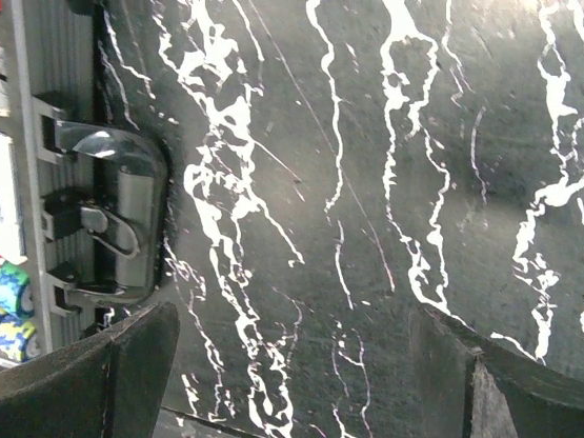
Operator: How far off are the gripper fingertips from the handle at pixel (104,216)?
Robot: 19.7 cm
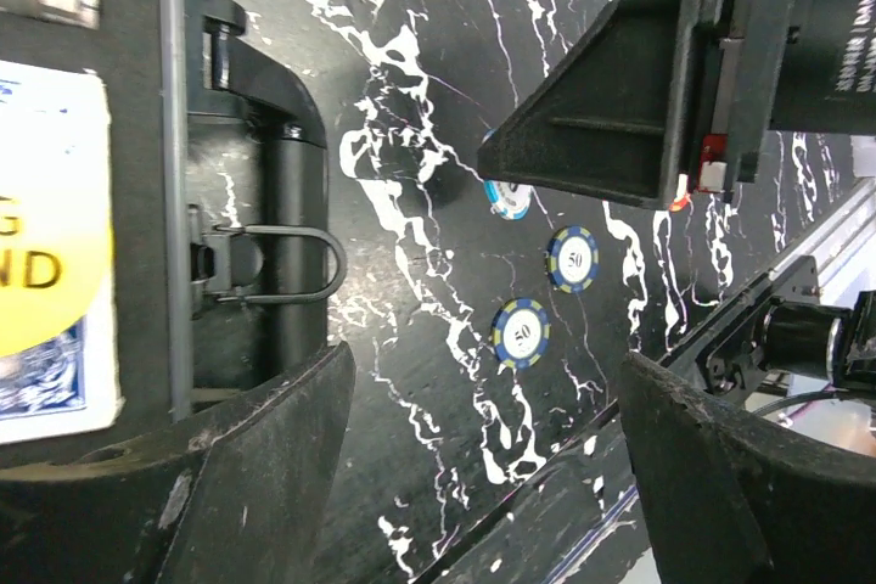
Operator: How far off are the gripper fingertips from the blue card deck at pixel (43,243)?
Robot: 10.6 cm
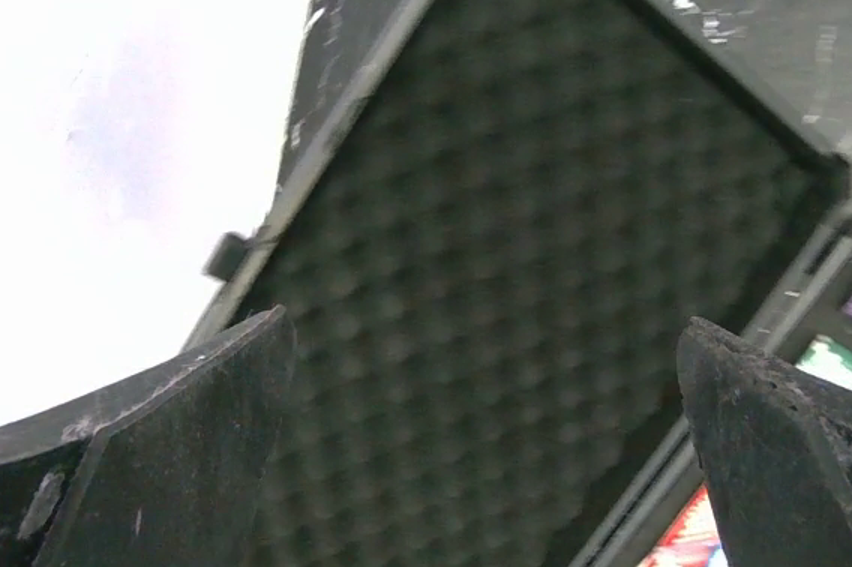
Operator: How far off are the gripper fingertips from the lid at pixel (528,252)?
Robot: 13.2 cm
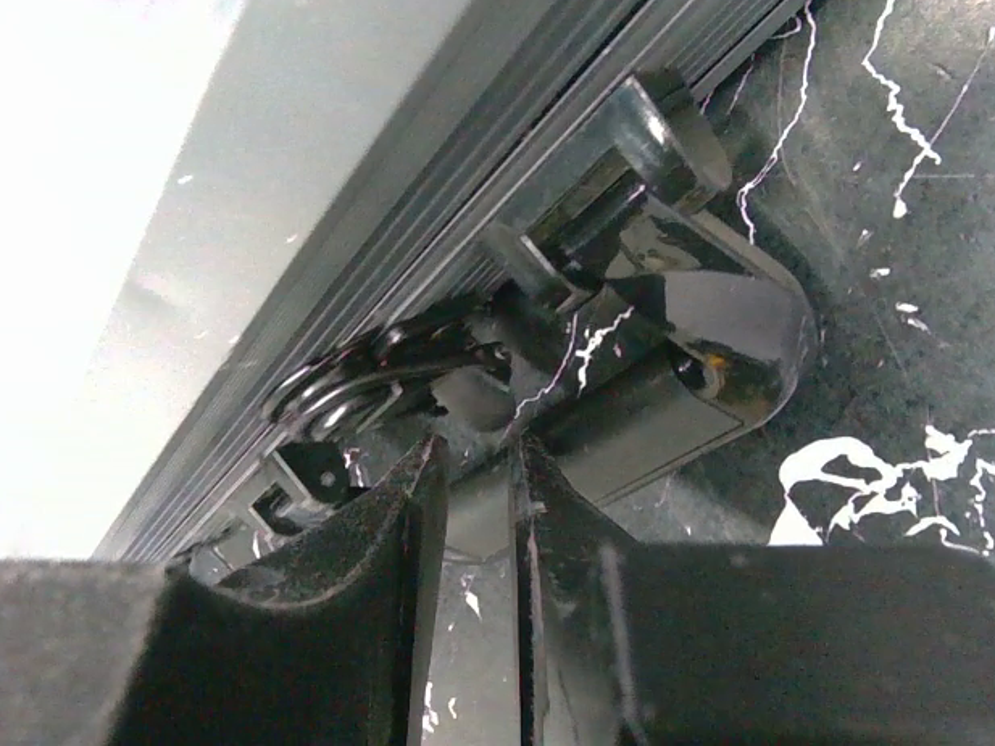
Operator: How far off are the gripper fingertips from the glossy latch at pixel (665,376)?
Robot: 4.4 cm
